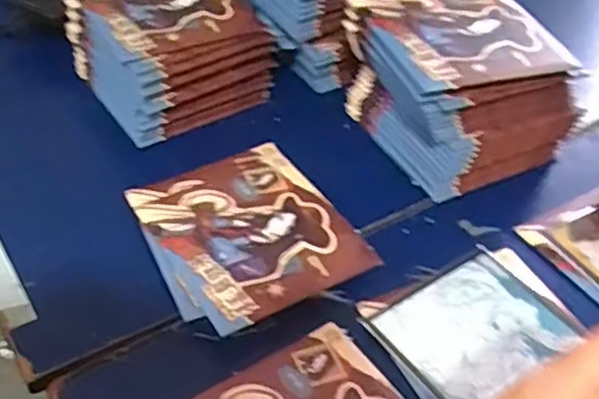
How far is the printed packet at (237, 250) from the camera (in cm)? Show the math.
Edge pixels: (178, 312), (356, 230)
Real size: about 13.0 cm
Size in the image = sqrt((356 - 178)^2 + (312 - 230)^2) = 196 px
Focal length: about 690 px
Depth = focal length * real size / size in the image = 690 * 13.0 / 196 = 45.8 cm
